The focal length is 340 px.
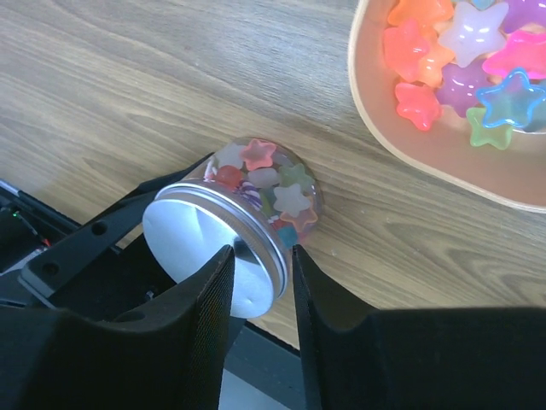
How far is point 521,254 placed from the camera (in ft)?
0.54

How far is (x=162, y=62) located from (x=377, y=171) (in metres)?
0.14

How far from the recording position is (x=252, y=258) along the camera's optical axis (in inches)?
5.92

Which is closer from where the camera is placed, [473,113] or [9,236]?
[473,113]

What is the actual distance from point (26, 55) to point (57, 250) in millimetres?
164

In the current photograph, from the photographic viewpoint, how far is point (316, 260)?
0.24m

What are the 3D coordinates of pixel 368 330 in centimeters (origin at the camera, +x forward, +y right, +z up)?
(3.5, 1.0, -1.3)

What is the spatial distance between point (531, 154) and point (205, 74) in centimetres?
16.0

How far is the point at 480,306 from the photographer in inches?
7.69

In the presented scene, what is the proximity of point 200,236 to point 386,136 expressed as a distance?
94 millimetres

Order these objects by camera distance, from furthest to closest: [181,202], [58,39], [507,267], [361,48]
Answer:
[58,39], [507,267], [181,202], [361,48]

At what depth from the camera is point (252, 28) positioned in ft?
0.53

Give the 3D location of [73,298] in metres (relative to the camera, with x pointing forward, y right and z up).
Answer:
(0.192, -0.117, -0.053)

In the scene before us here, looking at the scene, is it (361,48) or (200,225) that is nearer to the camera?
(361,48)

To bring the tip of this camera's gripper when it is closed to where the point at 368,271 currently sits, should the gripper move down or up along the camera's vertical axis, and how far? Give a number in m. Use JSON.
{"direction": "down", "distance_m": 0.022}

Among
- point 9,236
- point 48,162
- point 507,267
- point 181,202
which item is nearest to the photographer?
point 181,202

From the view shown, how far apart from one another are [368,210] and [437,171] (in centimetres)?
7.8

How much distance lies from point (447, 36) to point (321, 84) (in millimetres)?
58

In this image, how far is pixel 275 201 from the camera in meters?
0.17

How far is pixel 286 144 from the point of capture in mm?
191

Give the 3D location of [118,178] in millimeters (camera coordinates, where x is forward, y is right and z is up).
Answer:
(289, -136, 25)

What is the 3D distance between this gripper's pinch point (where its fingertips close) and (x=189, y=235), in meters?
0.04

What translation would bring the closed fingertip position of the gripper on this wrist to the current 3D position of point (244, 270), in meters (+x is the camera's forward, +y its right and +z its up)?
(0.010, -0.009, -0.010)

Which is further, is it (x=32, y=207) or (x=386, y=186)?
(x=32, y=207)

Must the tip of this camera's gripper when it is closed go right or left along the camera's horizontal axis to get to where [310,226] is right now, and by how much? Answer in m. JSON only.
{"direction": "right", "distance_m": 0.026}

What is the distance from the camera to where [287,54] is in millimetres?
160

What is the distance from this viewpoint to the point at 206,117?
8.08 inches
